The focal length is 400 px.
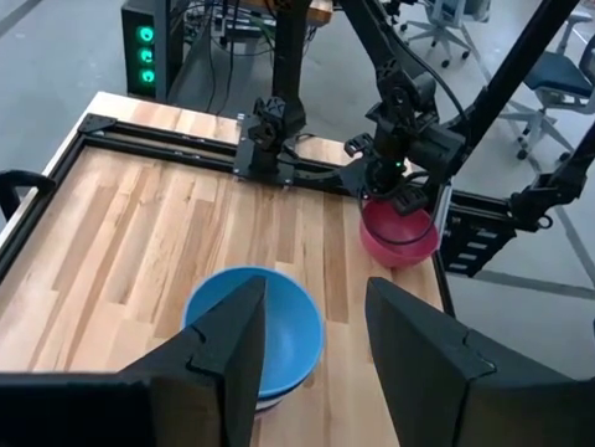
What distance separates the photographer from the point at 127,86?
7.945 ft

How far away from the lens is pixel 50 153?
197.9 cm

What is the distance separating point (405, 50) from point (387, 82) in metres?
0.054

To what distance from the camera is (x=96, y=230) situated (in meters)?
0.682

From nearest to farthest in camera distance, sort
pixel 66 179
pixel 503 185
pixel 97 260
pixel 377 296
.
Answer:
pixel 377 296 < pixel 97 260 < pixel 66 179 < pixel 503 185

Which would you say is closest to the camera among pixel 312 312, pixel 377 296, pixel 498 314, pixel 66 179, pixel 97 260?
pixel 377 296

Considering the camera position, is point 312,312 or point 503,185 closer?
point 312,312

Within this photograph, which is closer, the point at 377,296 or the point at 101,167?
the point at 377,296

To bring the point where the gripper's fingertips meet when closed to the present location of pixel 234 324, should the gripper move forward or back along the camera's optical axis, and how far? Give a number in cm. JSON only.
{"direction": "back", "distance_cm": 3.4}

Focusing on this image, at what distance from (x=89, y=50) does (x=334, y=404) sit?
2.898m

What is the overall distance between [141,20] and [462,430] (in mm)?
2508

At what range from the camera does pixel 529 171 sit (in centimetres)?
295.3

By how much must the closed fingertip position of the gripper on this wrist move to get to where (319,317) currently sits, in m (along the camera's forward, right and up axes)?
(0.337, 0.017, -0.084)

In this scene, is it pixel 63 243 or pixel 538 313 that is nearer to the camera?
pixel 63 243

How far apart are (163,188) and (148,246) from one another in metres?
0.144

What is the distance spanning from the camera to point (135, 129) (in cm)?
85.0

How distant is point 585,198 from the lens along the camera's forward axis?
2.896m

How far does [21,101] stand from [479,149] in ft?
9.812

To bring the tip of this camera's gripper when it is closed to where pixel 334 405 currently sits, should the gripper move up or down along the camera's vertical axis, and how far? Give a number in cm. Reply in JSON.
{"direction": "down", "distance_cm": 24.6}

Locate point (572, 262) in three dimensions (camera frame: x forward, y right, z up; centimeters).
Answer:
(237.7, 161.2, -23.0)

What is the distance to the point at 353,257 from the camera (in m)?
0.781

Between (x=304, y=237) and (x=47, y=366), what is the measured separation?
465 millimetres

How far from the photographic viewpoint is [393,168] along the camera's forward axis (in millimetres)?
686

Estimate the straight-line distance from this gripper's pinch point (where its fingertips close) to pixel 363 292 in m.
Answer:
0.642

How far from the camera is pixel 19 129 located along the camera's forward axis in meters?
2.029

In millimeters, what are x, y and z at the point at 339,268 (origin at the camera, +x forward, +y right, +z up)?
(754, 77, -85)

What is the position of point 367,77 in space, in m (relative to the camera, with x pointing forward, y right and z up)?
(3.232, 0.559, 1.166)
